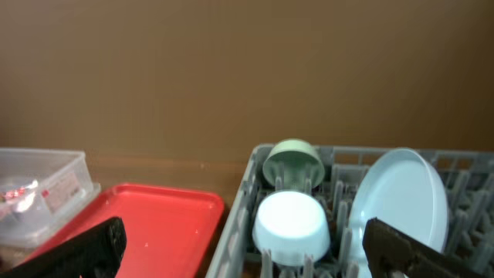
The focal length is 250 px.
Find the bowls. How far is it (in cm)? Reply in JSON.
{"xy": [292, 224], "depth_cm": 35.3}
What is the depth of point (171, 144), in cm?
70.2
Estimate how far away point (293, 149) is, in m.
0.46
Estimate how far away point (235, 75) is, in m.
0.58
